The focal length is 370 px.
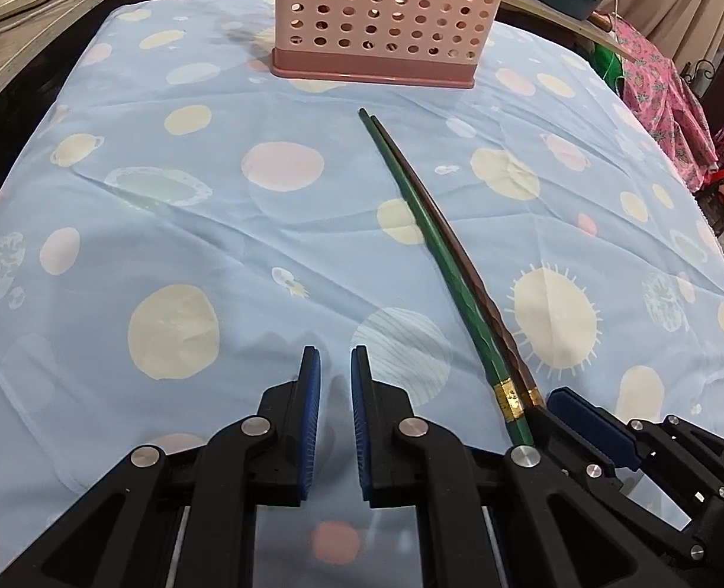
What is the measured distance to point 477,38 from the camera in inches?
9.64

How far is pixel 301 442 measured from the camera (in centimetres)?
7.9

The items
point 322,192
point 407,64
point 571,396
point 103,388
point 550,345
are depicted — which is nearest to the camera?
point 103,388

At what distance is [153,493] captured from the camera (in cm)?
5.5

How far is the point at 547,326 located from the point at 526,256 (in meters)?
0.04

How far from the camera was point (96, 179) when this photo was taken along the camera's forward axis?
0.17 metres

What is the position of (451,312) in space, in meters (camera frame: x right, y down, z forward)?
(0.044, 0.010, 0.176)

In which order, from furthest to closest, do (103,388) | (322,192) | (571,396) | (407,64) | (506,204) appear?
(407,64)
(506,204)
(322,192)
(571,396)
(103,388)

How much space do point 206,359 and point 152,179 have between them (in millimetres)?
118

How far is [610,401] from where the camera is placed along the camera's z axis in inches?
6.54

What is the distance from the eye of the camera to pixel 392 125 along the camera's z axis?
0.24 m

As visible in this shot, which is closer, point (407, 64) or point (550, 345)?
point (550, 345)

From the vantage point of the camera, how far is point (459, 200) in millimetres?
213

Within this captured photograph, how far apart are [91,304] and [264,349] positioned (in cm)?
9.2

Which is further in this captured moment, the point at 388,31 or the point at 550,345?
the point at 388,31

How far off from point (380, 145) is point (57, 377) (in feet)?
0.76

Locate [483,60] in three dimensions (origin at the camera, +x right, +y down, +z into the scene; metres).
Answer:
(0.142, -0.256, 0.329)

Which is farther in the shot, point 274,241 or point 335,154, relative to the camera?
point 335,154

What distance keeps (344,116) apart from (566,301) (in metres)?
0.19

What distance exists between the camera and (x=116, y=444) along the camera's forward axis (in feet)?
0.39

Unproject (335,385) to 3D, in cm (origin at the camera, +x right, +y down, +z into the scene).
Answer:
(-1.1, 3.9, 15.0)

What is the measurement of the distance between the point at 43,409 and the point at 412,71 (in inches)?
13.62

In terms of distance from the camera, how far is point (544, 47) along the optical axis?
16.61 inches
